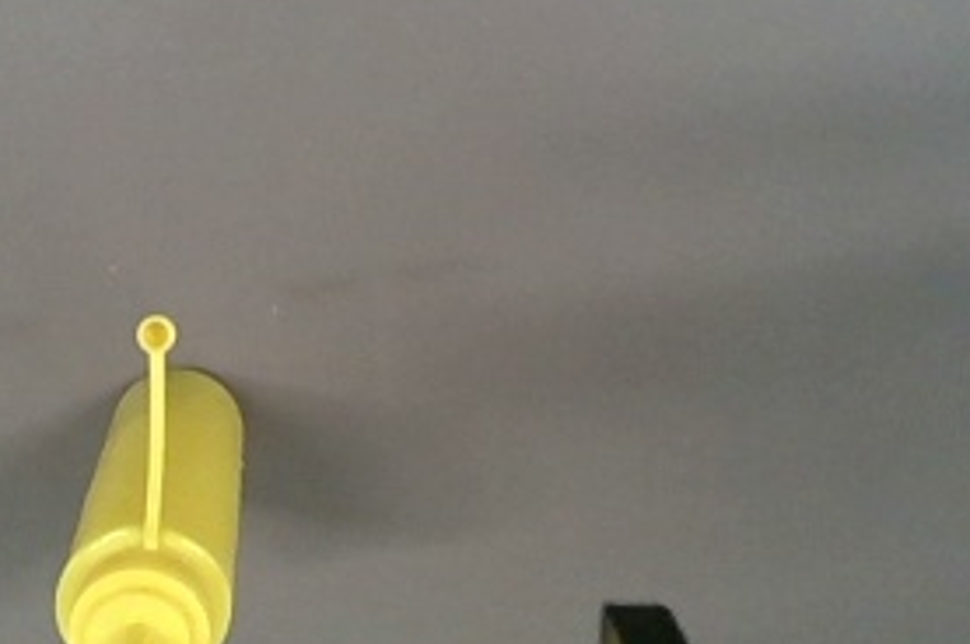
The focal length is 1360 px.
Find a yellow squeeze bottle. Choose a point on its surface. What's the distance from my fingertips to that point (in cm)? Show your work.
Where the fingertips would meet: at (214, 628), depth ≈ 16.4 cm
Yellow squeeze bottle: at (141, 600), depth ≈ 34.9 cm
Ahead = object depth − fingertip depth = 34.9 − 16.4 = 18.5 cm
Right of the fingertips ≈ -3.1 cm
Down from the fingertips ≈ 6.0 cm
Total distance = √(ahead² + right² + down²) = √(18.5² + (-3.1)² + 6.0²) = 19.7 cm
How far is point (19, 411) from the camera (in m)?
0.50
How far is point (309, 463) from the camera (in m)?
0.50
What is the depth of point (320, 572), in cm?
50.9
